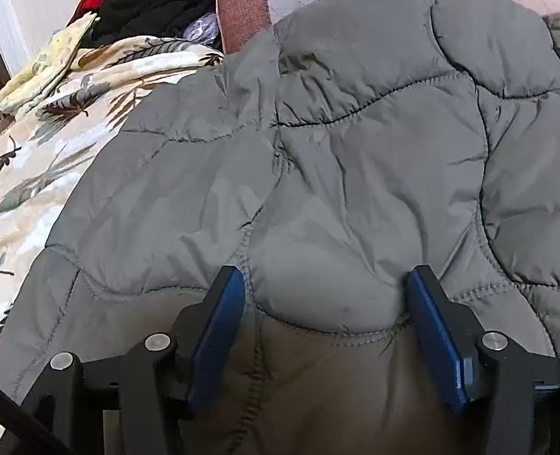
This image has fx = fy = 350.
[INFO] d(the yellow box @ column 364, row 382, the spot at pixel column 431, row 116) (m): no yellow box visible
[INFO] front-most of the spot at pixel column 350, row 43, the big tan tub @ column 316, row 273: not in view
